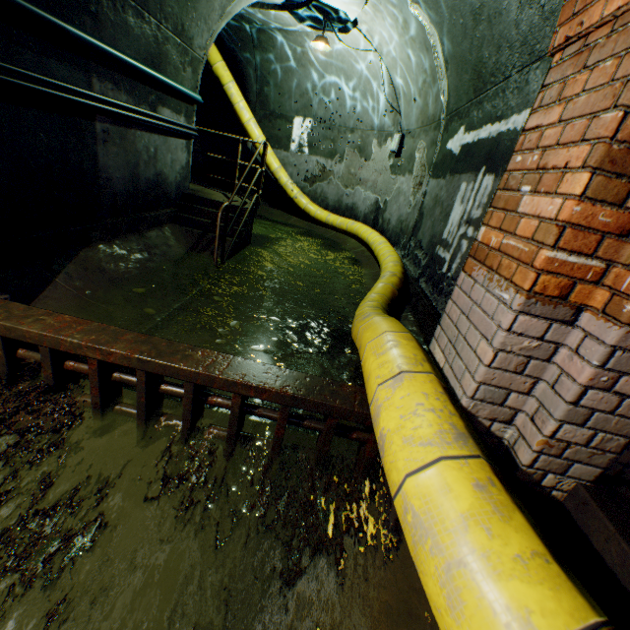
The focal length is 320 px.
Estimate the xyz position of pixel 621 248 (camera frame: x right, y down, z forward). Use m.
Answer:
(1.17, -0.25, 1.20)

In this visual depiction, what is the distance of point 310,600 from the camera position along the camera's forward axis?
58.3 inches

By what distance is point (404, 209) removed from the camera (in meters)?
7.18

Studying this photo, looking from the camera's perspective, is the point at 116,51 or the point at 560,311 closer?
the point at 560,311

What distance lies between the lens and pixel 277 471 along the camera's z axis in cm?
222

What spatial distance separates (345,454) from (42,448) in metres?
1.97

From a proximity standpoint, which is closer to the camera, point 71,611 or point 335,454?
point 71,611

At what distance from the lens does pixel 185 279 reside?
179 inches

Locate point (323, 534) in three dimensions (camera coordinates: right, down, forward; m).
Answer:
(0.05, 1.23, 1.77)

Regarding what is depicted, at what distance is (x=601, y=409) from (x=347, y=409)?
115 cm

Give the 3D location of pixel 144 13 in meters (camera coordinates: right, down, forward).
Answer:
(-2.13, -3.77, 3.93)

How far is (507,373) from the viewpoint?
4.76 ft

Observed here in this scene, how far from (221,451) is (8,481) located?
46.1 inches

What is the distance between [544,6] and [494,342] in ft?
10.4

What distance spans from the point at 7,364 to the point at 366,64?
350 inches

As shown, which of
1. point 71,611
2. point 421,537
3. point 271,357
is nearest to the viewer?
point 421,537

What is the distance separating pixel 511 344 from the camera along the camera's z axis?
1.39 m

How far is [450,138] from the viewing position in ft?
16.5

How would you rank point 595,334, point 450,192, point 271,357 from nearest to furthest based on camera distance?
point 595,334, point 271,357, point 450,192

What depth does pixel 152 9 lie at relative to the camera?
158 inches

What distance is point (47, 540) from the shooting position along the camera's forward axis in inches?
62.1

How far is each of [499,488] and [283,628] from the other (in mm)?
1140

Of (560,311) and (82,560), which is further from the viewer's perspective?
(82,560)
